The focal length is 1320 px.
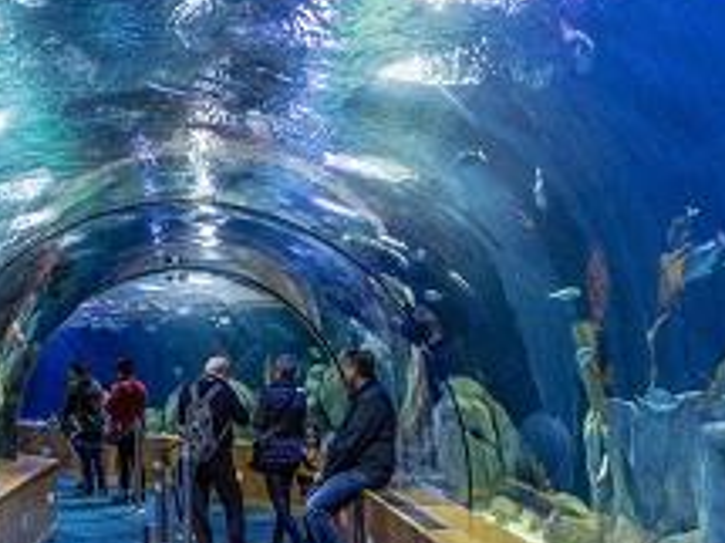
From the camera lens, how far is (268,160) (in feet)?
34.6

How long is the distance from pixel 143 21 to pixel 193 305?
19.2 meters

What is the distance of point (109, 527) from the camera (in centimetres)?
1682

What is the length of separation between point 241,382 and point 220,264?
5581 mm

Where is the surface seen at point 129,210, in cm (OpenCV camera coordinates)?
(-248, -65, 1390)

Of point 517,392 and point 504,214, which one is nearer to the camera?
point 504,214

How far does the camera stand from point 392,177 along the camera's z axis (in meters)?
9.69

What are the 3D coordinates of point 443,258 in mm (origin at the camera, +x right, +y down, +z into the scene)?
(630, -106, 10852)

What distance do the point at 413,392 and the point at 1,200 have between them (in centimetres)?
596

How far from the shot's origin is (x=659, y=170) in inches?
248

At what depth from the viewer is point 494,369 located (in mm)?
10983

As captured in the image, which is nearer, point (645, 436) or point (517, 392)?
point (645, 436)

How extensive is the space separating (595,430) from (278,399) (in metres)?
6.07

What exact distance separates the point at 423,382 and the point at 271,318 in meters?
9.95

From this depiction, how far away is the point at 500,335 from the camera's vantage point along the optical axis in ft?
34.5

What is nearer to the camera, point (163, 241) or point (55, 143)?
point (55, 143)

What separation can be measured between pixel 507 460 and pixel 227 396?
12.5ft

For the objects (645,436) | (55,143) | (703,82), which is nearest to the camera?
(703,82)

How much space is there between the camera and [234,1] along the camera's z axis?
21.1 ft

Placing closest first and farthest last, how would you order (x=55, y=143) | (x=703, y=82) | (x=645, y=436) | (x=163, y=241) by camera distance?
(x=703, y=82), (x=645, y=436), (x=55, y=143), (x=163, y=241)

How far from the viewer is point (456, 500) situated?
12695mm

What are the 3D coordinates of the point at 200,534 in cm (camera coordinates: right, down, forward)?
(-180, 293, 1453)

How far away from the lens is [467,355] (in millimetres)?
11791
